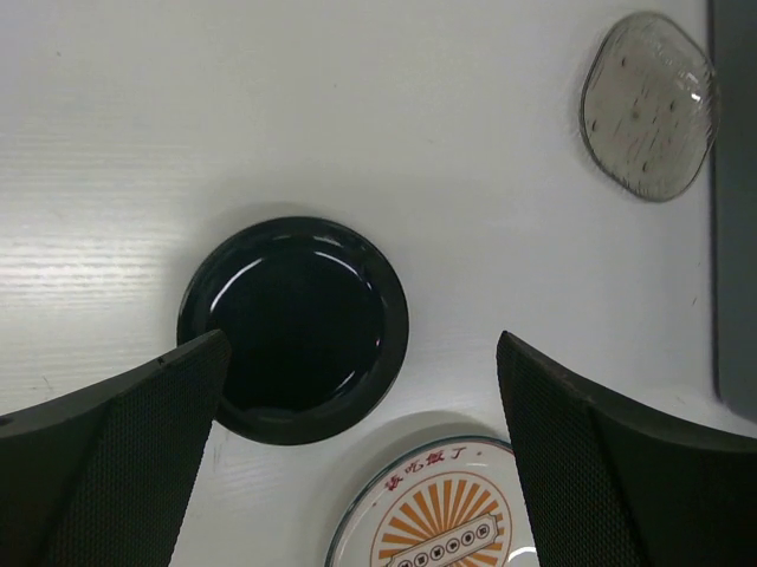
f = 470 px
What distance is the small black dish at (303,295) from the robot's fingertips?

16.2 centimeters

